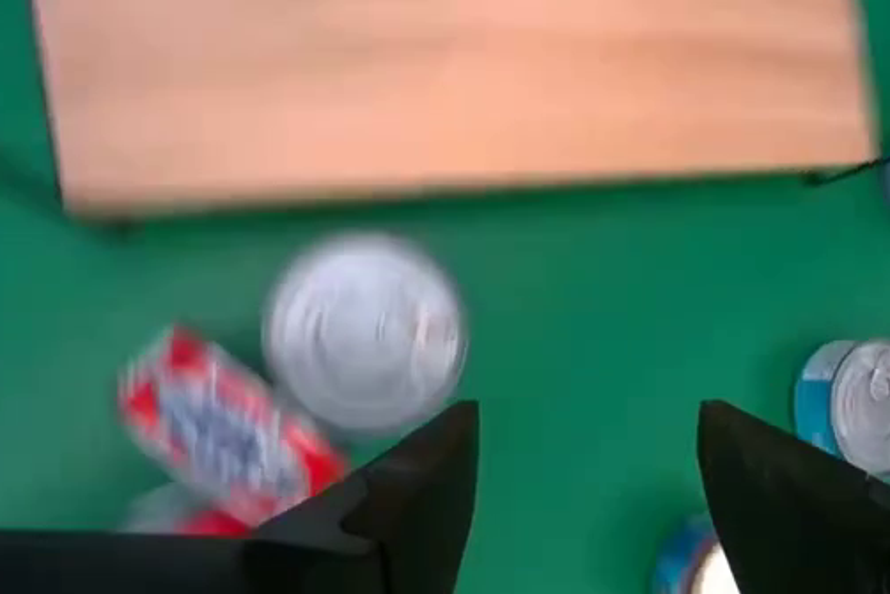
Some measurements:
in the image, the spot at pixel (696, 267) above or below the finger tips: above
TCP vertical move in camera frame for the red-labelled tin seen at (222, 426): down
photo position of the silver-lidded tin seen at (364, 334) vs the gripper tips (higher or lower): higher
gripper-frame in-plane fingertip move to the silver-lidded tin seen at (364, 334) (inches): left 3.1 and down 1.4
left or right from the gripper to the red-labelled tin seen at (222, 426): left
